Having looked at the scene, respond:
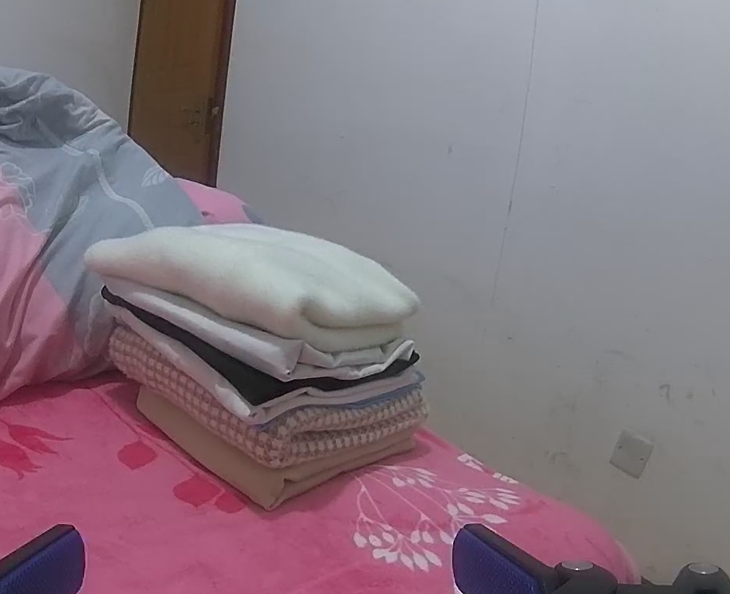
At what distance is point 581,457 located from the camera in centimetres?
125.7

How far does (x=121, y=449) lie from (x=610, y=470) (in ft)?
3.527

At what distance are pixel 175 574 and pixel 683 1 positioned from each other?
4.419 feet

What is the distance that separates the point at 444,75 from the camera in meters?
1.435

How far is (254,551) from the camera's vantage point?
0.437m

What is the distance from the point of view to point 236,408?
45.8 cm

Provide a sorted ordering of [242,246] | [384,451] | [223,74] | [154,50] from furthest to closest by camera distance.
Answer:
[154,50]
[223,74]
[384,451]
[242,246]

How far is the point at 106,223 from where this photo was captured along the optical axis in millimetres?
700

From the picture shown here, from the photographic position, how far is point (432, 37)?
56.90 inches

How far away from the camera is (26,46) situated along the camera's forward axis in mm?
2176

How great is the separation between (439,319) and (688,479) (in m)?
0.749

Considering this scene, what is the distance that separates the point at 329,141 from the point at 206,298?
1344 mm

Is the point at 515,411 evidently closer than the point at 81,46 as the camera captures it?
Yes

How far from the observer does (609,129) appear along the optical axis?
1161 mm

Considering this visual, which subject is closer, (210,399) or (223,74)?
(210,399)

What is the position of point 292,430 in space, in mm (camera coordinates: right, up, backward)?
(-62, -115, -488)

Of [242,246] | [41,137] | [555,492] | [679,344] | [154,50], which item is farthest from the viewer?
[154,50]

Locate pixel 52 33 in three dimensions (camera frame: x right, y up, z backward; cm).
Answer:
(-138.0, 131.3, -224.8)

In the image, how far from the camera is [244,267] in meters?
0.480

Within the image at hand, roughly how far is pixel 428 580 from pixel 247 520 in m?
0.168

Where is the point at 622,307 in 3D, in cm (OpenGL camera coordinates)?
(56.2, -0.3, -117.9)

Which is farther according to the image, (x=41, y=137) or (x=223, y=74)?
(x=223, y=74)

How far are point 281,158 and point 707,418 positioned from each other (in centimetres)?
148.5
